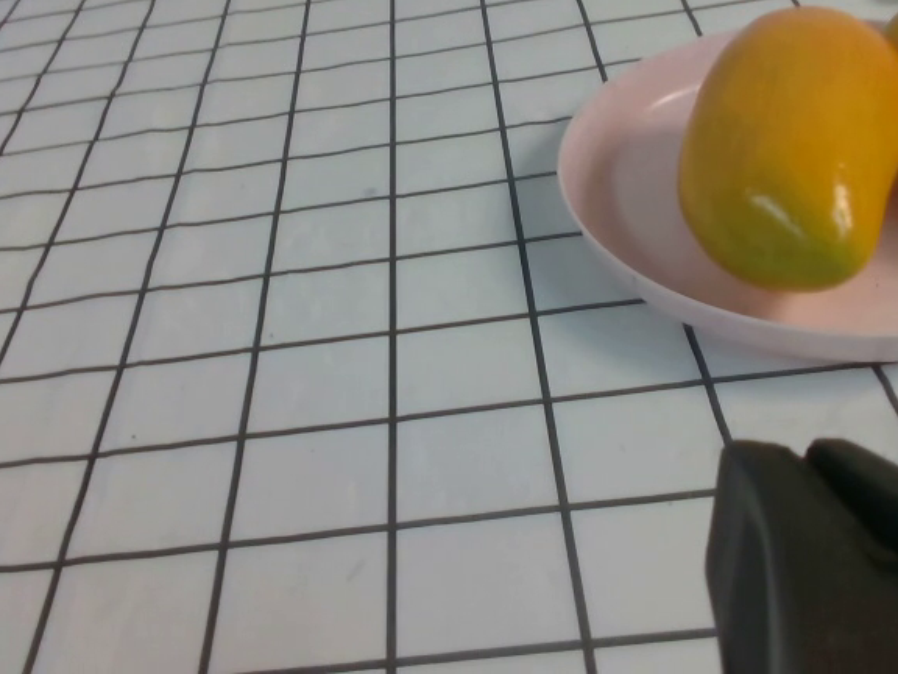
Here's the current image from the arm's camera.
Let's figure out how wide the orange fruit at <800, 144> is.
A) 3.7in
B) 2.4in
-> B
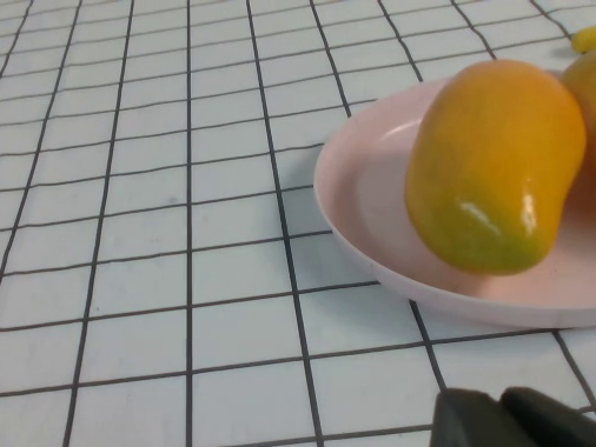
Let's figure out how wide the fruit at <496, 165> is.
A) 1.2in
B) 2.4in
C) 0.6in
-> B
